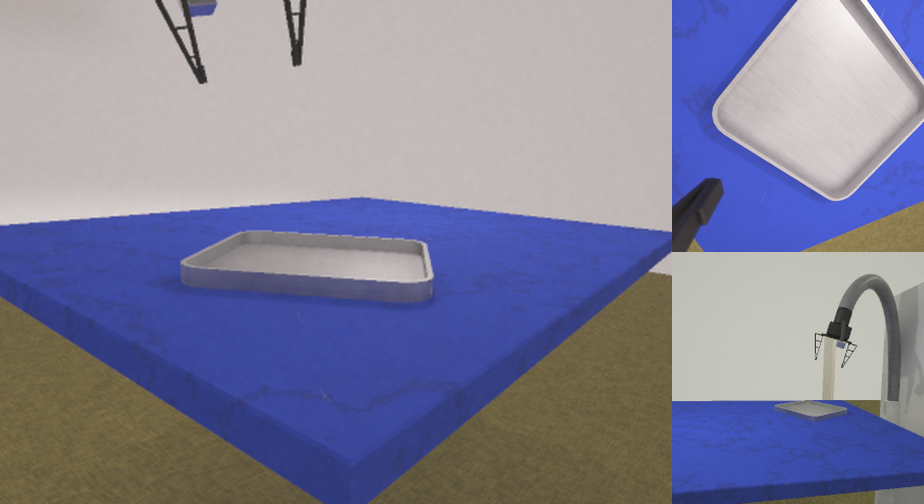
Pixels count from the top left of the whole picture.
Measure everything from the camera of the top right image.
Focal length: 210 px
Are the camera and the tray at (x=826, y=96) separated by more than 13 centimetres? yes
Roughly how far is the tray at (x=826, y=96) from the point at (x=836, y=166) in the actual scene in centimeters? Roughly is fine. Don't use digits. twelve centimetres
depth from camera for the point at (x=694, y=19)
Use centimeters. Roughly is fine. Don't use digits. twenty-three centimetres
Is the distance from the camera to the point at (x=859, y=125) smaller than the distance from the camera to the point at (x=868, y=225)? yes
hey which is further back, the point at (x=800, y=185) or the point at (x=780, y=53) the point at (x=800, y=185)
The point at (x=836, y=166) or the point at (x=830, y=80), farther from camera? the point at (x=836, y=166)
What's the spatial distance between the point at (x=868, y=225) and the point at (x=859, y=125) in centimeters? Roughly is fine. Don't use digits. one hundred fifty-five centimetres
